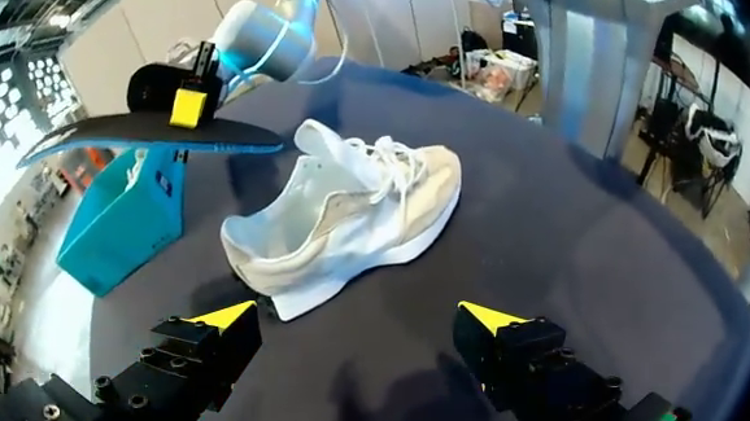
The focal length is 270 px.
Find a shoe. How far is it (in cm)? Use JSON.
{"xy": [362, 206], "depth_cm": 24.2}
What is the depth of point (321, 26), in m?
1.858
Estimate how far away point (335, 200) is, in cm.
23.0
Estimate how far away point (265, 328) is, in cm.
27.8
